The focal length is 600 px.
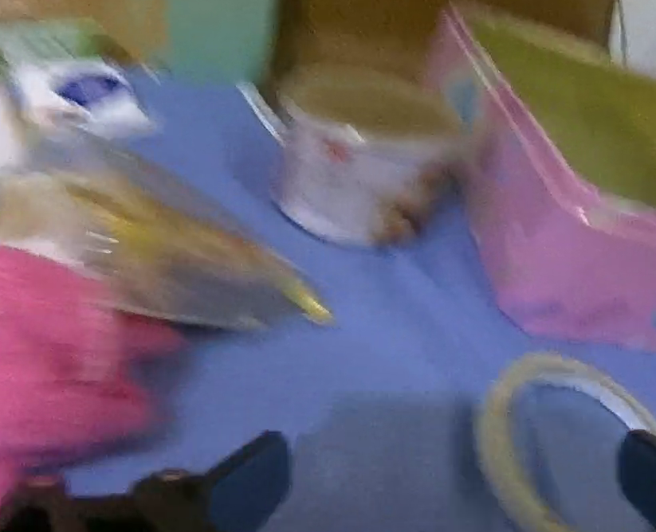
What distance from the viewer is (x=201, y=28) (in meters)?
0.360

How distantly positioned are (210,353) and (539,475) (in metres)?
0.123

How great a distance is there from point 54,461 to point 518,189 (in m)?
0.204

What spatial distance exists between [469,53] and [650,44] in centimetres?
33.4

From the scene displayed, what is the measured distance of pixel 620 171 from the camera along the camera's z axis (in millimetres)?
406

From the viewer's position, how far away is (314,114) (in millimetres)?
247

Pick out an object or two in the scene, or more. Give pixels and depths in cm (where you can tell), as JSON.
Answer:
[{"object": "soft pink towel", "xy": [25, 361], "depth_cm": 13.8}, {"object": "clear cake packet", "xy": [146, 248]}, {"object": "round snack tub", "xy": [367, 169], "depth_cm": 23.9}, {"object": "green mug", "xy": [225, 2], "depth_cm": 35.1}]

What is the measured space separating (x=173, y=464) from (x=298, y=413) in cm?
4.6

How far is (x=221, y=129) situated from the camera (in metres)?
0.337

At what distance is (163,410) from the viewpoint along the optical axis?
182 millimetres

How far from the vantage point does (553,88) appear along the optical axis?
1.432ft

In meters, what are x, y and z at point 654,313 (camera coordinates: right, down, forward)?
(0.142, 0.020, 0.230)

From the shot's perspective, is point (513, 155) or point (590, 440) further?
point (513, 155)

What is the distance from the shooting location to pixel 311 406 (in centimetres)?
19.5

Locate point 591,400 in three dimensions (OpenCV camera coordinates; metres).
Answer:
(0.105, 0.055, 0.217)

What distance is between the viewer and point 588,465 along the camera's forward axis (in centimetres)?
19.3

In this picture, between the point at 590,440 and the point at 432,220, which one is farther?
the point at 432,220

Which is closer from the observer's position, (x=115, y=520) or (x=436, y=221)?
(x=115, y=520)
